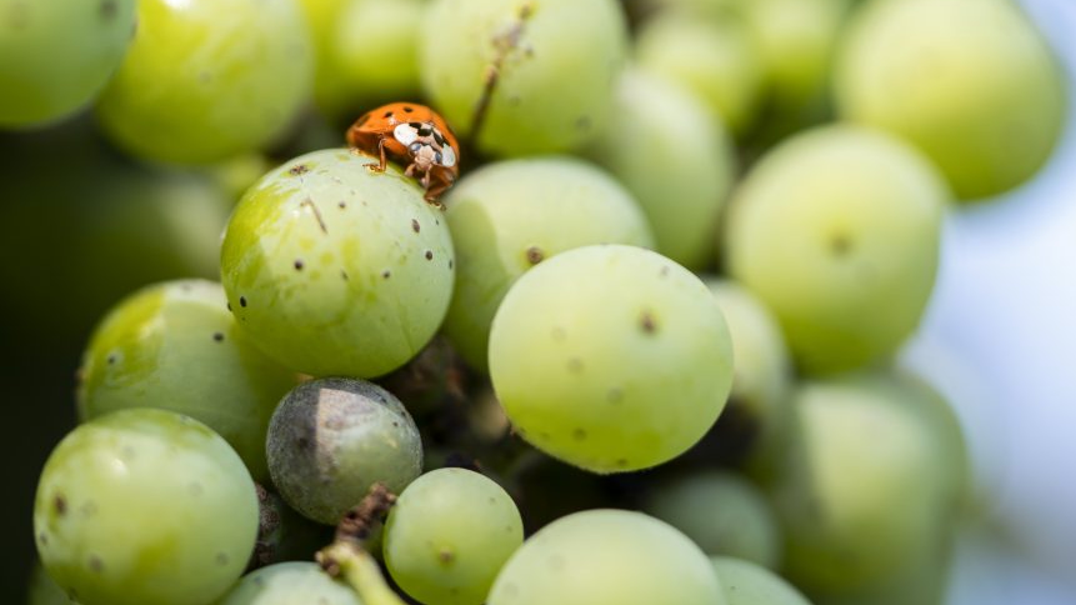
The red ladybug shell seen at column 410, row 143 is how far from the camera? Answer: 11 centimeters.
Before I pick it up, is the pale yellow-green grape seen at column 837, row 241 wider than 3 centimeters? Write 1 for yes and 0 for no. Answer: 0
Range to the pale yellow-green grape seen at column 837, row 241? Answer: Roughly 13 centimeters from the viewpoint.
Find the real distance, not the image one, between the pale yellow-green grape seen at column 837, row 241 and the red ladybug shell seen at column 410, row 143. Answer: That's roughly 3 centimeters.
